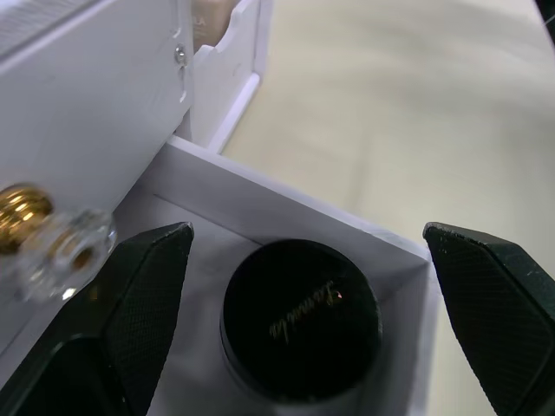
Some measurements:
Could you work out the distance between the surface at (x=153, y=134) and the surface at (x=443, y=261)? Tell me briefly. Roughly 9.3 centimetres in a straight line.
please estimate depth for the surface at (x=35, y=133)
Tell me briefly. Close to 6.5 centimetres.
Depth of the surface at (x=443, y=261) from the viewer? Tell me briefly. 9.0 centimetres or so.
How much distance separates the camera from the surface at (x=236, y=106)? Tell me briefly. About 21.4 centimetres.
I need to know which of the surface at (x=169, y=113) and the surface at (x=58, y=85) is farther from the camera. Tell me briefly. That would be the surface at (x=169, y=113).
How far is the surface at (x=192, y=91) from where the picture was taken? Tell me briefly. Maybe 12.3 centimetres.
